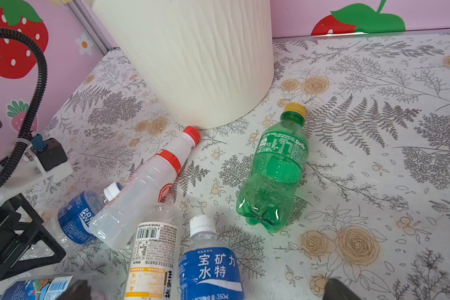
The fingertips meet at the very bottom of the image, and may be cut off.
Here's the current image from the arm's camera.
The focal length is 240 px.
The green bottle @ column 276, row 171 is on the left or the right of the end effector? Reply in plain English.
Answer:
Relative to the end effector, the green bottle @ column 276, row 171 falls on the right.
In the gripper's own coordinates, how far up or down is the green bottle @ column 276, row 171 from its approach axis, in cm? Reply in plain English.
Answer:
For the arm to point straight at the green bottle @ column 276, row 171, its up/down shift in the gripper's frame is 4.5 centimetres down.
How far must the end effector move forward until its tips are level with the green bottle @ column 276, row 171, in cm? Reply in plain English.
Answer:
Depth-wise, along the approach, the green bottle @ column 276, row 171 lies in front of the fingers by 16.8 centimetres.
